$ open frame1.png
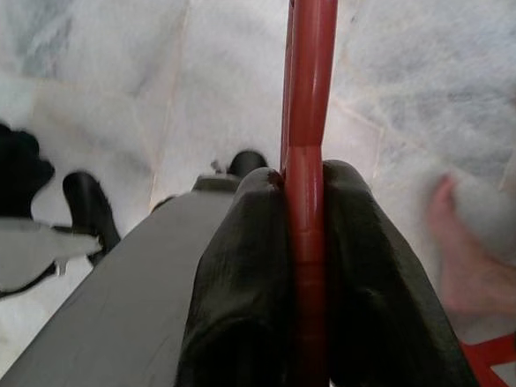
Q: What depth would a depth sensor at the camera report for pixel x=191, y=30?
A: It's 0.590 m away.
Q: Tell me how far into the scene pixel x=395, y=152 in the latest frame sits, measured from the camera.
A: It's 0.585 m away.
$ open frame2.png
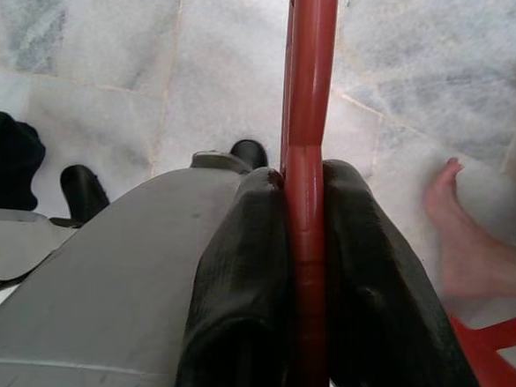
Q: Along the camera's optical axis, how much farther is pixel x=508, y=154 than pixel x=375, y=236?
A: It's 0.509 m deeper.
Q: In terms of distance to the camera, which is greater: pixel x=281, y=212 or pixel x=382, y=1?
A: Pixel x=382, y=1 is more distant.
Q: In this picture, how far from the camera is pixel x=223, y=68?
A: Maybe 0.591 m.
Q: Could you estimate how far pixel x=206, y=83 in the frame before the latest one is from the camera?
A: Depth: 0.601 m.
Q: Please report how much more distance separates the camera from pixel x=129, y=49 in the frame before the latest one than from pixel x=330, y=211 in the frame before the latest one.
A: Something like 0.529 m.
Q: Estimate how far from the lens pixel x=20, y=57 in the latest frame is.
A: It's about 0.611 m away.
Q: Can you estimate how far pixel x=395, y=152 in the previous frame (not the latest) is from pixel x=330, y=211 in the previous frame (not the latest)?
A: My estimate is 0.561 m.
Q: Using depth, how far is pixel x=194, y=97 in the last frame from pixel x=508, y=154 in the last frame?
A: The distance is about 0.523 m.
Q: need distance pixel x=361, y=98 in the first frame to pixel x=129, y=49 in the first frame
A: About 0.401 m.
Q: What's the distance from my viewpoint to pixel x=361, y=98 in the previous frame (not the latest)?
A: Somewhere near 0.585 m.
